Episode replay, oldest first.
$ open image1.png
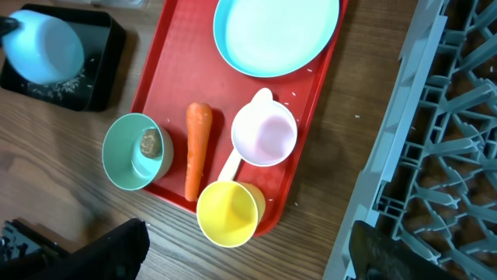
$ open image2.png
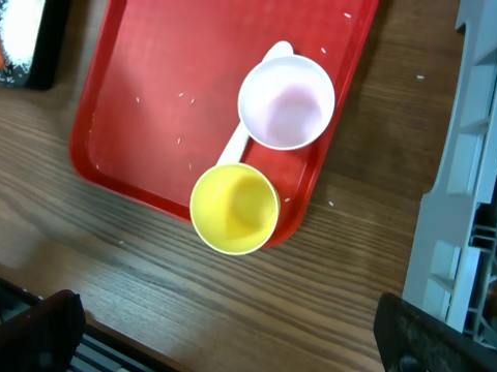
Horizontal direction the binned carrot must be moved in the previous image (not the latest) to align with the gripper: right.
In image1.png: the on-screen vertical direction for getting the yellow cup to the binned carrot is up
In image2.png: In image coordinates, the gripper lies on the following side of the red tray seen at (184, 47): right.
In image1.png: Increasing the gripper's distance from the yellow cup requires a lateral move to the right.
